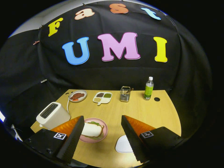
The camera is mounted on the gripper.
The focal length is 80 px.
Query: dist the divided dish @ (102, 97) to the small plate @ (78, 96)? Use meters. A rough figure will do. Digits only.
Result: 0.27
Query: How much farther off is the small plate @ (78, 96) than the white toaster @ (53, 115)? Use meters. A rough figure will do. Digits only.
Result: 0.42
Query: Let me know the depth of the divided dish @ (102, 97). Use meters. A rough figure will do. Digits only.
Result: 0.67
